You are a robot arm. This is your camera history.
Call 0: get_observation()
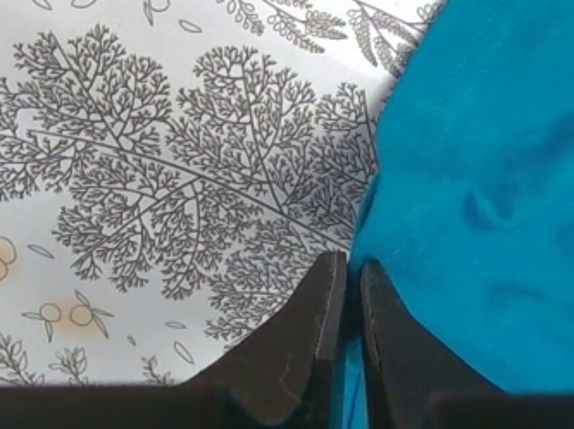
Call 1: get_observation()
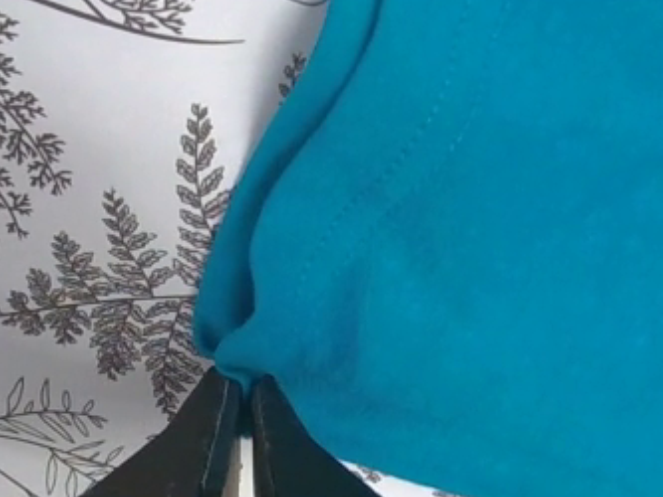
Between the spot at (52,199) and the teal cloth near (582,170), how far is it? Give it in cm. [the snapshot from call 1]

approx 9.1 cm

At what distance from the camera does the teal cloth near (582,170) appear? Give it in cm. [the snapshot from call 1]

The teal cloth near (582,170) sits about 14.1 cm away.

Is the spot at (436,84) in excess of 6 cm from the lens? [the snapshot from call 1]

Yep

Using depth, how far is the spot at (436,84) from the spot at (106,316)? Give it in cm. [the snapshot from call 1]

Close to 7.1 cm.

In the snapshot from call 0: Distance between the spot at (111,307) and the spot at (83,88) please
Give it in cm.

Roughly 6.6 cm in a straight line.

